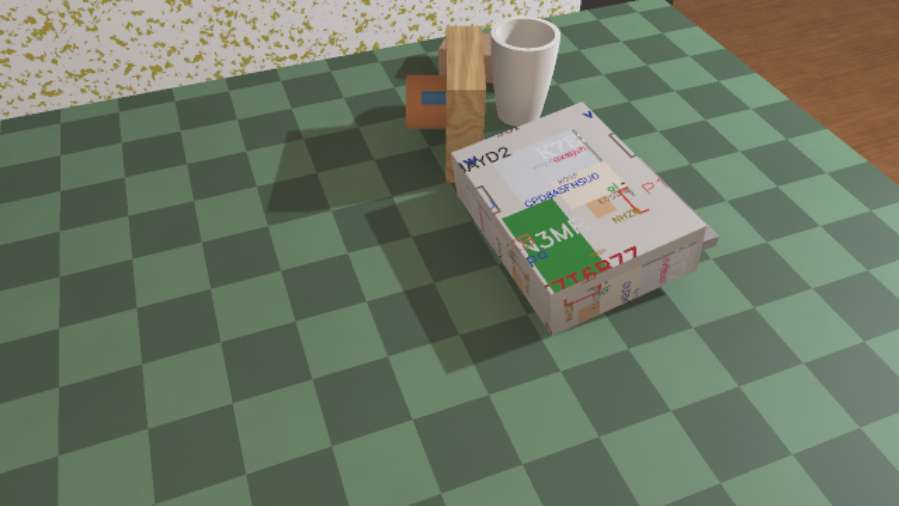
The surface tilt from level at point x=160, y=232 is 0 degrees.
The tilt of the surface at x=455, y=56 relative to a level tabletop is 0 degrees.
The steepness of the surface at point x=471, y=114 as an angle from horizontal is 90 degrees.
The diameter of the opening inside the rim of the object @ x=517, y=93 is 5.0 cm.
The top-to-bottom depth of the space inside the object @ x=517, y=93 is 7.7 cm.
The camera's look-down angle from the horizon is 46 degrees.
